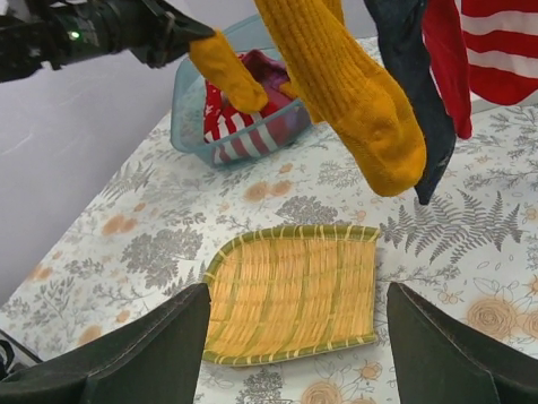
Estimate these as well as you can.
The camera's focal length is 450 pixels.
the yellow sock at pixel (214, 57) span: 12 centimetres
